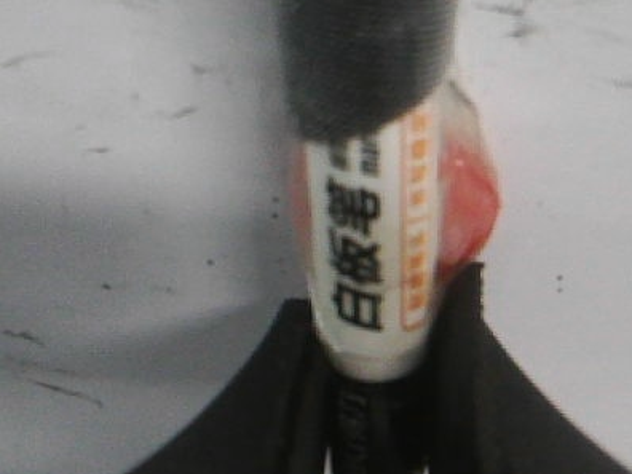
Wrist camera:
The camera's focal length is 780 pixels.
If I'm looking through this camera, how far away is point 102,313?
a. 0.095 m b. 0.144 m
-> b. 0.144 m
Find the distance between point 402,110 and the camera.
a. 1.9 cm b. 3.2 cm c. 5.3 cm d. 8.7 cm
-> d. 8.7 cm
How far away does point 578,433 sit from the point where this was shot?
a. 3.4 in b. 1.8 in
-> a. 3.4 in
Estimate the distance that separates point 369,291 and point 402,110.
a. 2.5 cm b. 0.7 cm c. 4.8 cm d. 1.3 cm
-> a. 2.5 cm
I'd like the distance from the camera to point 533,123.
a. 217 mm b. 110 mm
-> b. 110 mm
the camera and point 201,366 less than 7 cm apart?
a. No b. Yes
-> a. No
